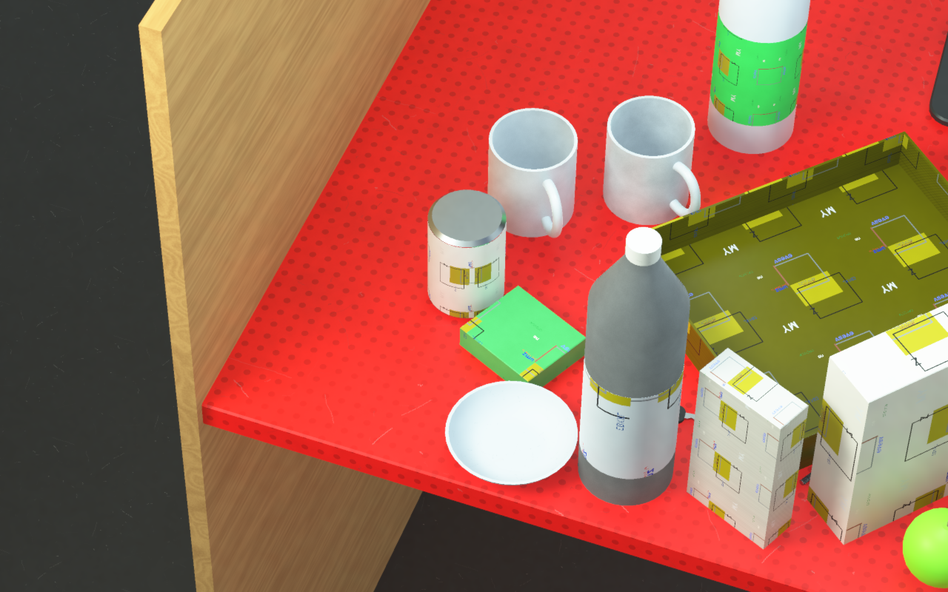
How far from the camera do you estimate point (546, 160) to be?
2928 millimetres

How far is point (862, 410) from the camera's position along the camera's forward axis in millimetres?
2514

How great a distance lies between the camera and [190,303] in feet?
8.656

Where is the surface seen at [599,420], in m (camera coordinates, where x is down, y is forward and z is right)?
(0.110, 2.603, 0.111)

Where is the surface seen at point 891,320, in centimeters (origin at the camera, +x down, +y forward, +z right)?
(2.4, 282.4, 40.1)

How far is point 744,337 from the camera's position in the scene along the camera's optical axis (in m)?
2.808

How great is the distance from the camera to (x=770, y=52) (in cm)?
286.7

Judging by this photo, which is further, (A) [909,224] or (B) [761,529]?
(A) [909,224]

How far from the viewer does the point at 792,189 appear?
2904mm

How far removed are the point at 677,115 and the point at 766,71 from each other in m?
0.097

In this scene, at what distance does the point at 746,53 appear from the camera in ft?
9.424

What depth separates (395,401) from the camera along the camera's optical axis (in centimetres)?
275.5

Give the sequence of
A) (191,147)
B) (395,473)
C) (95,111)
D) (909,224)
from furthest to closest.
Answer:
(95,111) → (909,224) → (395,473) → (191,147)

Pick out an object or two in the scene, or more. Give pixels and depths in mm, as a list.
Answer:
- mug (649, 161): 2839 mm
- tray (814, 265): 2870 mm

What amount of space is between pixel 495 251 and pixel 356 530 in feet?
2.531

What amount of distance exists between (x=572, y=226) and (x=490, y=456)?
0.305m

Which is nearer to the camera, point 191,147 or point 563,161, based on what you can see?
point 191,147

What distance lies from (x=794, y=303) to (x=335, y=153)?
483 millimetres
